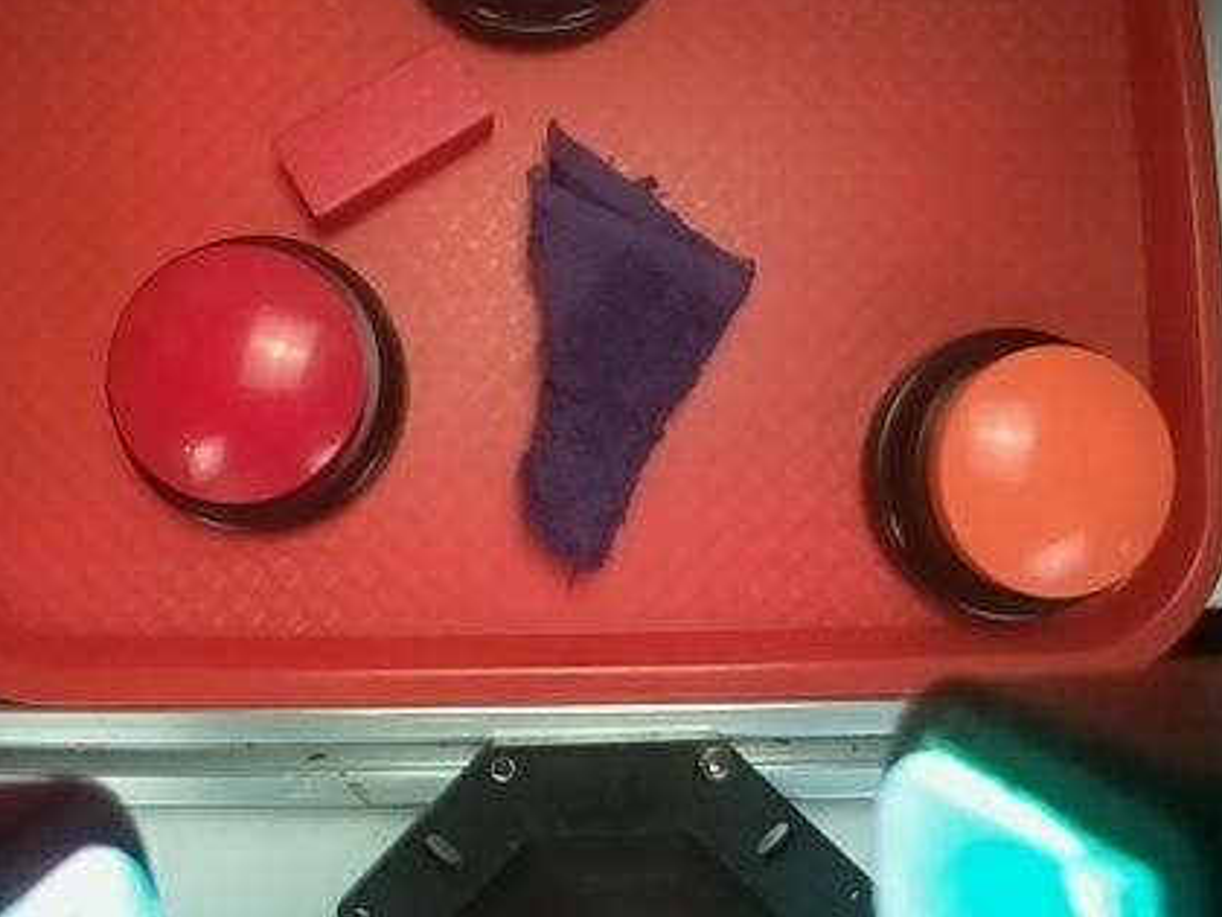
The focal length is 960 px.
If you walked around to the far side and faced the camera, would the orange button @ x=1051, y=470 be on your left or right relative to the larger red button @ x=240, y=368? left
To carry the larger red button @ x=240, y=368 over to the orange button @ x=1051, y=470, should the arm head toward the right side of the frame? yes
